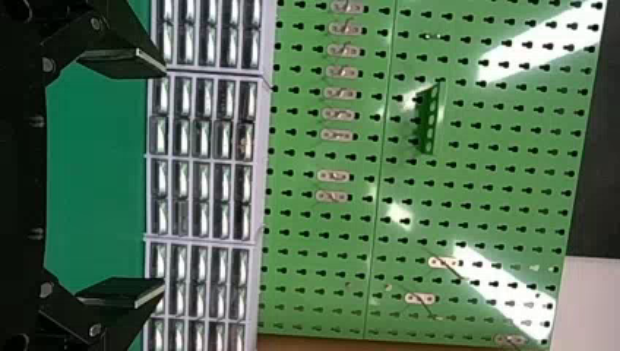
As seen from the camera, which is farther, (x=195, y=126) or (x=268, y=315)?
(x=268, y=315)

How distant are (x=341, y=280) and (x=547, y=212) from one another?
54.8 cm

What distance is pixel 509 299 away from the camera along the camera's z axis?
0.808m

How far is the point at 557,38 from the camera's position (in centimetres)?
74.1

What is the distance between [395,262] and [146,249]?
57.4 centimetres

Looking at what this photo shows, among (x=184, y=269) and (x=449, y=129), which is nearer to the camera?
(x=184, y=269)

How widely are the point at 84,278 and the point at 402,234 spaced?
0.656m

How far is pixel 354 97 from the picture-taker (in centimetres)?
75.7

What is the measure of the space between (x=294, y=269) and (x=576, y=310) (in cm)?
83.4

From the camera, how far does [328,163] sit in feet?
2.538

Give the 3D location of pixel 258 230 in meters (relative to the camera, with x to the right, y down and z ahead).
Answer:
(-0.120, 0.117, 0.712)

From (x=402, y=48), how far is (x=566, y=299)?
0.852 meters

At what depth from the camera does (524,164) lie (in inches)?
30.40

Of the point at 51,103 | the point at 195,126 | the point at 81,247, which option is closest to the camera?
the point at 51,103

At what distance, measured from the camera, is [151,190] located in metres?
0.624

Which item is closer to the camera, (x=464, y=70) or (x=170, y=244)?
(x=170, y=244)

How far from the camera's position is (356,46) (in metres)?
0.745

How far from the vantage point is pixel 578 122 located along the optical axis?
0.761 metres

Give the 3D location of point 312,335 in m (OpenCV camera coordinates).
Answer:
(0.002, 0.408, 0.816)

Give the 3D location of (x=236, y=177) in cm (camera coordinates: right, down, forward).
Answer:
(-14.8, -0.2, 62.2)

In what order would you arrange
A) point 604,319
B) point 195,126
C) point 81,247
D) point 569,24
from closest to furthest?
point 81,247, point 195,126, point 569,24, point 604,319

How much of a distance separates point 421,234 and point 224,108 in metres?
0.554

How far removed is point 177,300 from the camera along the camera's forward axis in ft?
2.115
